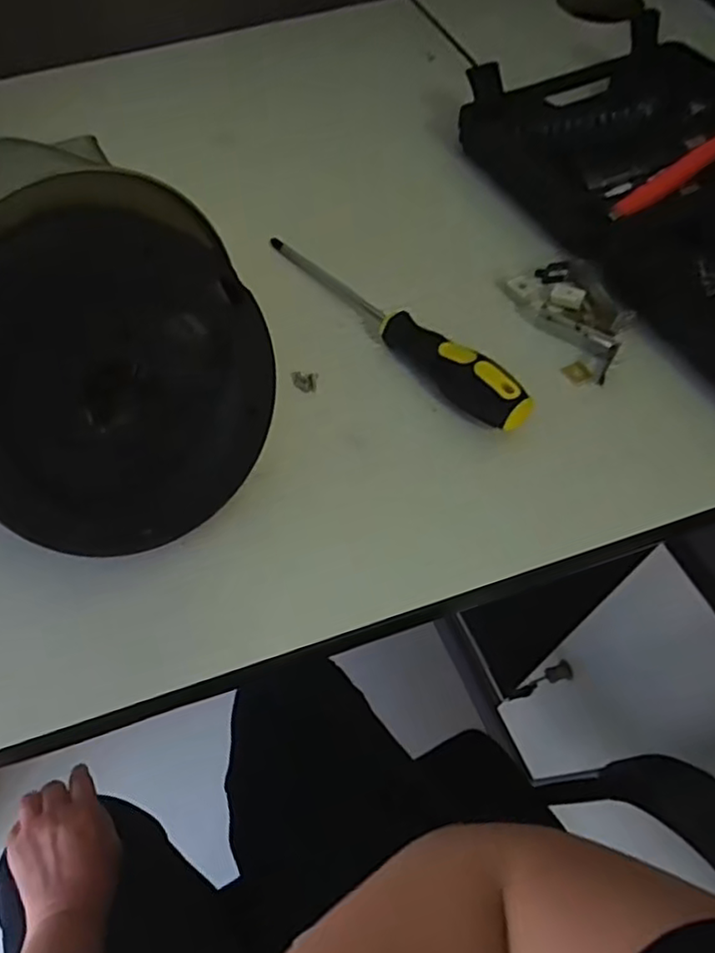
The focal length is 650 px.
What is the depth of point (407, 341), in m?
0.395
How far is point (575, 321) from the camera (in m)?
0.405
